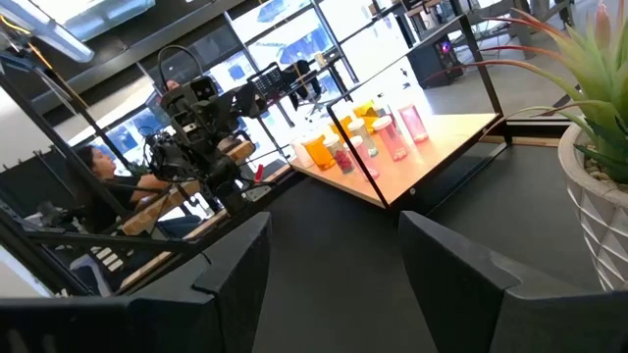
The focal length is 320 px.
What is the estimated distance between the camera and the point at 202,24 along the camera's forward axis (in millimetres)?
4248

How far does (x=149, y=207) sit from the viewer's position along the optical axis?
1657 mm

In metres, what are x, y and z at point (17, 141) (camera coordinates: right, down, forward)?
(-3.082, -0.341, 3.320)

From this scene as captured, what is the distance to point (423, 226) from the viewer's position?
9.0 cm

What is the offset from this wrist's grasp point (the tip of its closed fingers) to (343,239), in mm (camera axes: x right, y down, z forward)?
(34, 71, 332)

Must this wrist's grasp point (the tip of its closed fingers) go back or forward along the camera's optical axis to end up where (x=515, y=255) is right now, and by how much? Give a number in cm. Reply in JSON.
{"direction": "forward", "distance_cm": 16.8}

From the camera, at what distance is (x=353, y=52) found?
179.50 inches

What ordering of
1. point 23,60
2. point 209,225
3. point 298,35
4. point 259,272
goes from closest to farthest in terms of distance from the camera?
point 259,272, point 209,225, point 23,60, point 298,35

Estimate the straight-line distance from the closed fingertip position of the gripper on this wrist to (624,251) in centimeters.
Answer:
13.1

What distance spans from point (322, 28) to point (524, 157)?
4.726m

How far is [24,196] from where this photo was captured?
10.524 ft

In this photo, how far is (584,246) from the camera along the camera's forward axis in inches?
9.85

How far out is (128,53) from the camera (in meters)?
3.914

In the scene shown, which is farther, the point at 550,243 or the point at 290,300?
the point at 290,300

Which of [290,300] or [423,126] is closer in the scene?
[290,300]

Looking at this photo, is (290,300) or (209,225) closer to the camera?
(290,300)

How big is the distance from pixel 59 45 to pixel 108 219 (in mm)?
2096

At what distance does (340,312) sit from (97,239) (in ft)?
1.832

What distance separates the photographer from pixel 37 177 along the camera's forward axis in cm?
327.7

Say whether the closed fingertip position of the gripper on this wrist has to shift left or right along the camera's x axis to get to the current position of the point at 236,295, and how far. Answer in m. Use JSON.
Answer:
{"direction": "left", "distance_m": 0.027}

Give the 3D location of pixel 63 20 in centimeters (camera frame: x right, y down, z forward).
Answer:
(-226.0, -140.5, 288.5)

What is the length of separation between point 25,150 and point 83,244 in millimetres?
3751

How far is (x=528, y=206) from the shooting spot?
316mm

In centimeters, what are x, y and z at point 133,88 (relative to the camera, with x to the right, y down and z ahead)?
(-227.3, -109.7, 407.3)

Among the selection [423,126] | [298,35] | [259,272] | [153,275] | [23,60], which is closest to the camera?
[259,272]

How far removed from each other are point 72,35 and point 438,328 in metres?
3.892

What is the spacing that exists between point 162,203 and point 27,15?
2.106 meters
